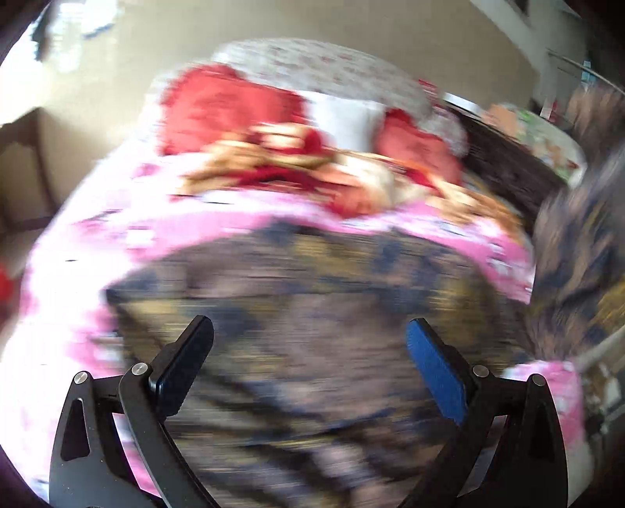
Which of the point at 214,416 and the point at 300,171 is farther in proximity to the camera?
the point at 300,171

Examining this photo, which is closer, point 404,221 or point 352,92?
point 404,221

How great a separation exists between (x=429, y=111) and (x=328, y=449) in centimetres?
114.3

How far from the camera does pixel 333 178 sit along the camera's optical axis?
0.337 metres

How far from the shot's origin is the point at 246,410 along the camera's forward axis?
0.156 metres

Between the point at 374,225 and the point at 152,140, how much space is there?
2.470ft

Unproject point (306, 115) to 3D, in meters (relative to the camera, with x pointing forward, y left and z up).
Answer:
(0.610, 0.007, 0.405)

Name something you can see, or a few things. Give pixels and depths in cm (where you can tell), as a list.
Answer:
- dark brown patterned garment [313, 313]: 21.3 cm
- pink bed cover [78, 313]

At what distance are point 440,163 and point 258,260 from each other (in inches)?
32.26

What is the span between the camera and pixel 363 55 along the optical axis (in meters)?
0.656

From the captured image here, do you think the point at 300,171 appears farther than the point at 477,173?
No

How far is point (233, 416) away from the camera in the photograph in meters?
0.149

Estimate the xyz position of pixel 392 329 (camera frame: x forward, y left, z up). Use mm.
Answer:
(219, -82, -72)

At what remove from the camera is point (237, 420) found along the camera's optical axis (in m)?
0.147

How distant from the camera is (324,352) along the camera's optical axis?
7.73 inches

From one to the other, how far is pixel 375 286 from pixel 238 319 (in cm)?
13.9

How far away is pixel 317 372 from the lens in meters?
0.185

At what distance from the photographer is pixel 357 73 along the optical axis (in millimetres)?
670
